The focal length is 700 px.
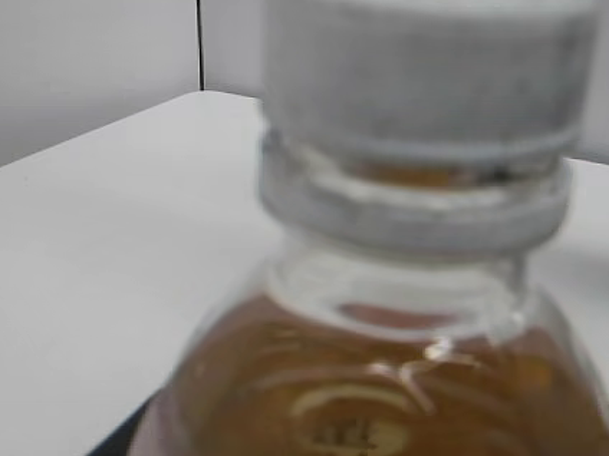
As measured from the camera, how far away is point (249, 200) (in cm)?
49.2

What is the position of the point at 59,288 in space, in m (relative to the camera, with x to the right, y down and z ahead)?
(-0.129, 0.032, 0.388)

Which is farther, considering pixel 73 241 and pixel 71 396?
pixel 73 241

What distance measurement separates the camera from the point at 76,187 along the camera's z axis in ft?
1.658

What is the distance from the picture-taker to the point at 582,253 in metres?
0.429

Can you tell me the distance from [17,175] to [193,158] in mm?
123

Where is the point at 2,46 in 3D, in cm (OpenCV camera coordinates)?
(-23.0, -13.9, 56.4)

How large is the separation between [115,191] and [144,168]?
4.3 cm

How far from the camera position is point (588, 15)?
0.542 meters

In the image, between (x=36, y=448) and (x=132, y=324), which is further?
(x=132, y=324)

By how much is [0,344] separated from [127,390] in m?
0.072

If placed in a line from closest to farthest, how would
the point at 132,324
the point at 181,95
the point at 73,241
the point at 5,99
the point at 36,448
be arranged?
the point at 36,448 < the point at 132,324 < the point at 73,241 < the point at 5,99 < the point at 181,95

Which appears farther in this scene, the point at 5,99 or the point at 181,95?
the point at 181,95

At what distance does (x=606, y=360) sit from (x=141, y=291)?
24.1 cm

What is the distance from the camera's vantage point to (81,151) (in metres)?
0.565

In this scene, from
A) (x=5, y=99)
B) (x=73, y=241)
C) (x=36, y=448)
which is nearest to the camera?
(x=36, y=448)

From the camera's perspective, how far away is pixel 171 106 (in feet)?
2.190

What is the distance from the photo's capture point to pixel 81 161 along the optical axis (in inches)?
21.55

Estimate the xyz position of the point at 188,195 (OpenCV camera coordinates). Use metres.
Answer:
(-0.080, -0.022, 0.497)

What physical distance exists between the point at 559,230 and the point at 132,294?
27.0 cm

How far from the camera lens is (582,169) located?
551 mm

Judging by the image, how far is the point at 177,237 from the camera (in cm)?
44.2

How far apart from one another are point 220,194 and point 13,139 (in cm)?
20.3
